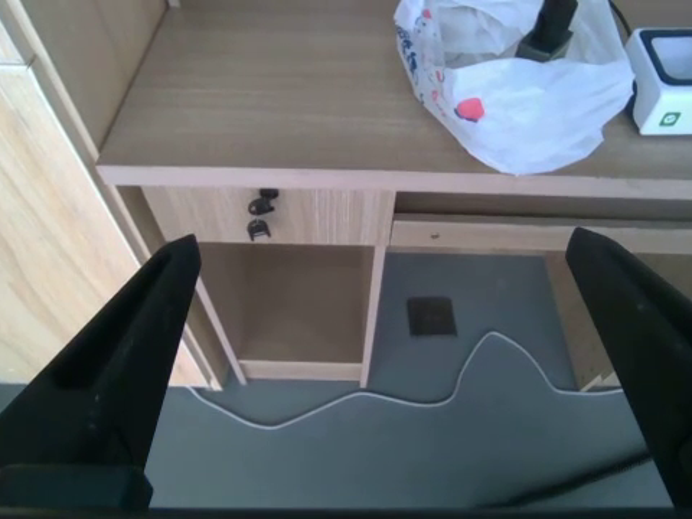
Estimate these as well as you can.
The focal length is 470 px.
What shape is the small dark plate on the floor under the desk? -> Roughly square
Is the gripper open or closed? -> The gripper is open, with its two black fingers spread wide apart.
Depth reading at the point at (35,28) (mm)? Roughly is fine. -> 398mm.
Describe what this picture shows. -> Two black gripper fingers frame a light wooden desk with a drawer, an open compartment and a white plastic bag on top, while a pale cable runs across the grey floor below.
